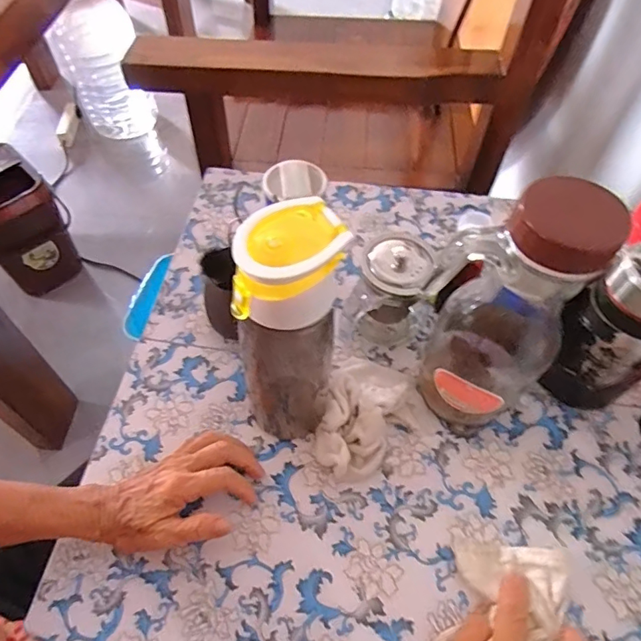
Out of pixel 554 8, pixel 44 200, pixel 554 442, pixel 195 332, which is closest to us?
pixel 554 442

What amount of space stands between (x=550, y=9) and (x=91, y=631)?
82.2 cm

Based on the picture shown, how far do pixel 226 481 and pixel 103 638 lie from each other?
149 millimetres

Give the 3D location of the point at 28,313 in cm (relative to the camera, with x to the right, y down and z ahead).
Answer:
(-71.1, -1.8, 114.7)

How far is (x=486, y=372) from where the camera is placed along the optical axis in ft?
1.611

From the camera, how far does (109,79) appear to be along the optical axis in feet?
4.779

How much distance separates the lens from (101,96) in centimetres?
149.5

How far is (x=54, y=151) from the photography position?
1.555 meters

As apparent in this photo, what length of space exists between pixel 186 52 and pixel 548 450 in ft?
2.278

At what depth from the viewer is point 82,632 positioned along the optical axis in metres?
0.381

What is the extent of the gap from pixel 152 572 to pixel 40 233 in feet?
3.140

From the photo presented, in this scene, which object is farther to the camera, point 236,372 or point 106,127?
point 106,127

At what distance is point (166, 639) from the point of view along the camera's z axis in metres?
0.383

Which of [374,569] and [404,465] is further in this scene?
[404,465]

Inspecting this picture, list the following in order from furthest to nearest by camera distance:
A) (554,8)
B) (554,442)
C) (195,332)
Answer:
(554,8) > (195,332) > (554,442)

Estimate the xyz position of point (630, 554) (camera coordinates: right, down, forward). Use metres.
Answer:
(0.261, 0.199, 0.438)

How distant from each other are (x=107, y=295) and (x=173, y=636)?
1.150 metres

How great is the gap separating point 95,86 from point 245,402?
141.2 cm

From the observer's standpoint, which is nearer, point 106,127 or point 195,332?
point 195,332

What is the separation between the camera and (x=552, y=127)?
3.467 feet

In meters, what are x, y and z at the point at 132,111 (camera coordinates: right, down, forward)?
(-0.619, -0.685, 1.558)

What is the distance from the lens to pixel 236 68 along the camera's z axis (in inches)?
27.56

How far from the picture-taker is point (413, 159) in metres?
0.956
